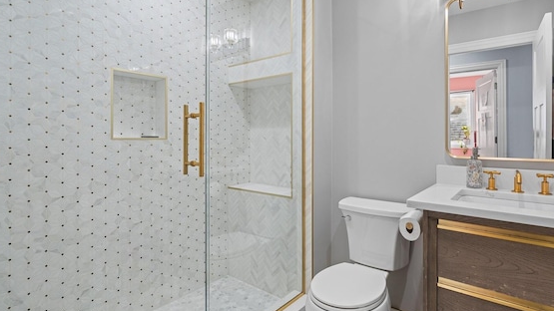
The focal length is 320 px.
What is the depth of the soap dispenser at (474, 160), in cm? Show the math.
Opposite edges: (474, 131), (474, 188)
Physical size ≈ 29.8 cm
Size in pixels = 188 − 131 = 57 px
Depth = focal length × physical size ÷ size in pixels = 320 × 29.8 ÷ 57 = 167.3 cm
